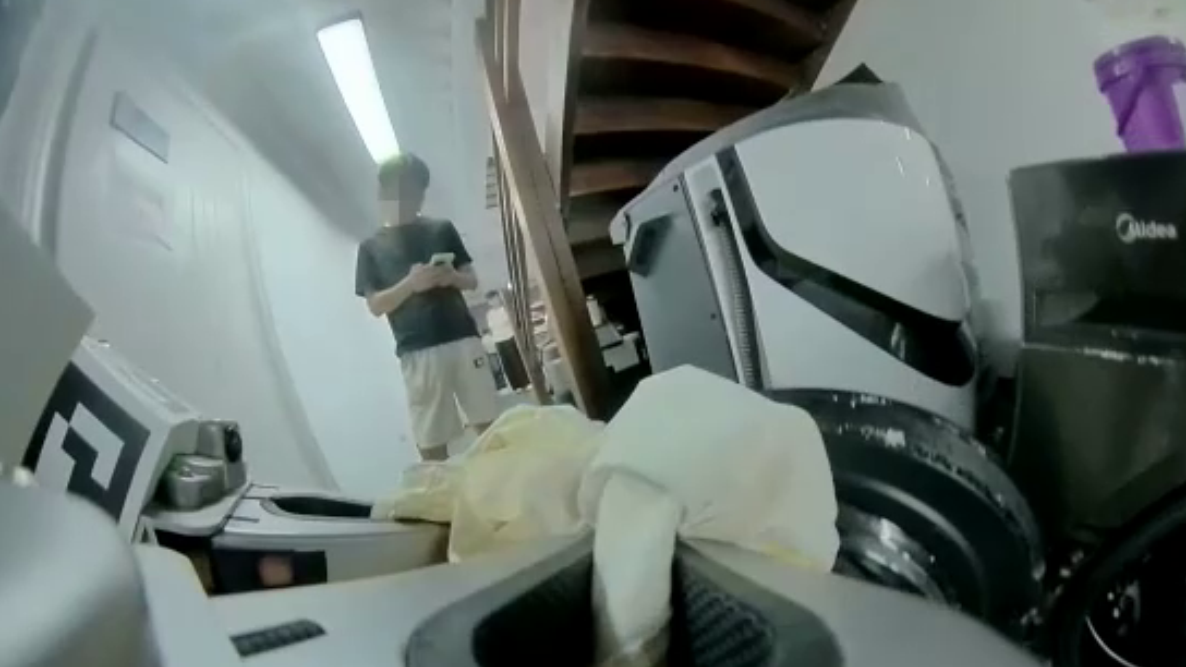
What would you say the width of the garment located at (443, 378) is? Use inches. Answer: 14.2 inches
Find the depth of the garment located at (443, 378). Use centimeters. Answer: 122.2 centimeters
